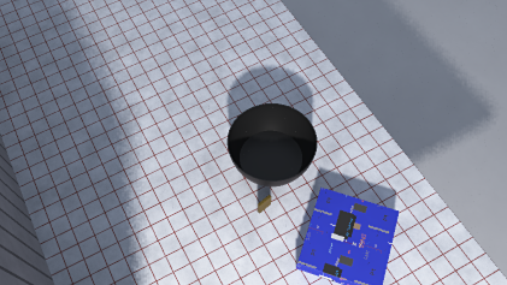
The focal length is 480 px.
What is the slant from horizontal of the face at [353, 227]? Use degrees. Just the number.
0
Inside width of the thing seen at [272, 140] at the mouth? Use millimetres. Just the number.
208
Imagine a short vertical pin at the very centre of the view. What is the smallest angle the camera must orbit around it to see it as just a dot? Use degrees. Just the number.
30
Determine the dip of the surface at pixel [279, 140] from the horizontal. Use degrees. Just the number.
1
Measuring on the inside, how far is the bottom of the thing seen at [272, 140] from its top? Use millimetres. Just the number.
85
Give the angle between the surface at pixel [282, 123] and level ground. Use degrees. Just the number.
68
